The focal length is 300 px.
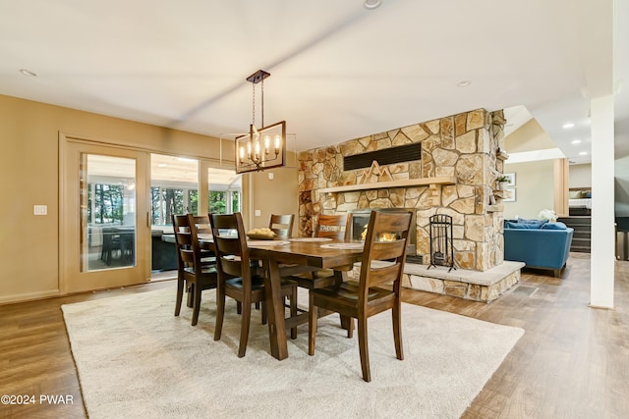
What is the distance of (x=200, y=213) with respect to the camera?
489cm

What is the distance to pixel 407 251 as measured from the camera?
2045 millimetres

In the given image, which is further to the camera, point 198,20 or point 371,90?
point 371,90

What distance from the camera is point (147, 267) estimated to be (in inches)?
171

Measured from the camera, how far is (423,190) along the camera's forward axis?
4453 millimetres

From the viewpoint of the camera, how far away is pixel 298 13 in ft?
6.63

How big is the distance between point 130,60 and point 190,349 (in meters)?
2.49

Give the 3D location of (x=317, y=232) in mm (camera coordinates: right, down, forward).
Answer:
(37, 242, 3178)

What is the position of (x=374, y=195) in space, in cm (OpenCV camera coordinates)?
(103, -23, 505)

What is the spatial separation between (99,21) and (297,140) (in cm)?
370

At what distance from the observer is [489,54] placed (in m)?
2.54

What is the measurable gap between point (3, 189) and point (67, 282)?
1.26 meters

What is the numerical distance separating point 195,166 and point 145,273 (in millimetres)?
1830

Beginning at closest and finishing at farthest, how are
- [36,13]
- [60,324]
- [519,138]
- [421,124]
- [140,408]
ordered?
1. [140,408]
2. [36,13]
3. [60,324]
4. [421,124]
5. [519,138]

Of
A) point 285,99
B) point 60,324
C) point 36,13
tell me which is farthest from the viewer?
point 285,99

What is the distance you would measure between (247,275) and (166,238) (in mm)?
3588

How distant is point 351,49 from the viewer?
2.46 meters

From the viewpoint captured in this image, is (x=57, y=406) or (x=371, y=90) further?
(x=371, y=90)

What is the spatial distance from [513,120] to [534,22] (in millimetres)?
4525

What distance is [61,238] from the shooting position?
3.68m

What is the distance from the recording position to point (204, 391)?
1.64 metres

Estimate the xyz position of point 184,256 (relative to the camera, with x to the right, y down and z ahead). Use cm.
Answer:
(-122, 44, 277)

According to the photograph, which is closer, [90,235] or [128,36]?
[128,36]
